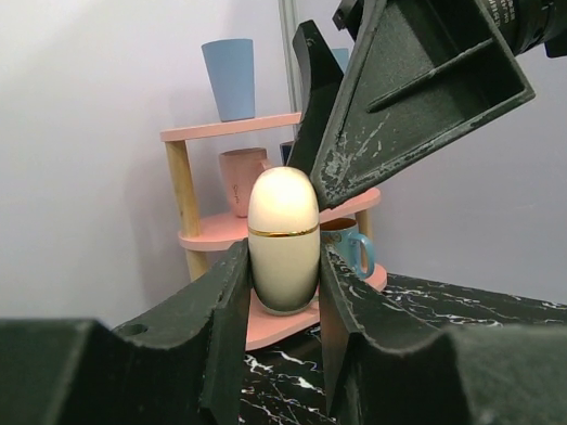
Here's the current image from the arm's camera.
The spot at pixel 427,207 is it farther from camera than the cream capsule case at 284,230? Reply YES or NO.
YES
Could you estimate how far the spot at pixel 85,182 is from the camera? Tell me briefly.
Close to 68.2 cm.
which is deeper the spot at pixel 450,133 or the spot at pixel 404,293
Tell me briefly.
The spot at pixel 404,293 is deeper.
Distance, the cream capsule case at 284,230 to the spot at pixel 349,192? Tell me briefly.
Somewhere around 3.0 cm.
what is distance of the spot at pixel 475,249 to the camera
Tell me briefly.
Approximately 83.8 cm.
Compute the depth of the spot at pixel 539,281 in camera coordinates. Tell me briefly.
Roughly 77.4 cm from the viewpoint.
